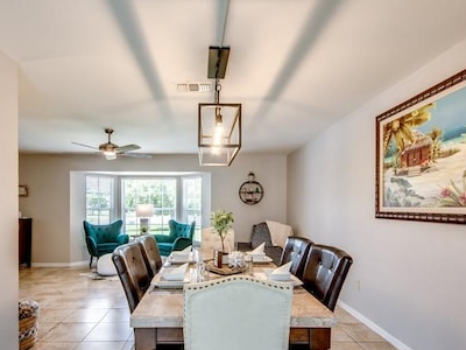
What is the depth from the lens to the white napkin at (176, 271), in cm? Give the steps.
Edge pixels: (161, 279), (187, 269)
Physical span across the view ≈ 18.2 cm
Span in pixels = √((187 − 161)² + (279 − 269)²) = 28 px
Focal length ≈ 300 px
Depth = focal length × physical span ÷ span in pixels = 300 × 18.2 ÷ 28 = 195.0 cm
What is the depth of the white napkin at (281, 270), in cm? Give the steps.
Edge pixels: (268, 275), (291, 275)
Physical span across the view ≈ 14.7 cm
Span in pixels = 291 − 268 = 23 px
Depth = focal length × physical span ÷ span in pixels = 300 × 14.7 ÷ 23 = 191.7 cm
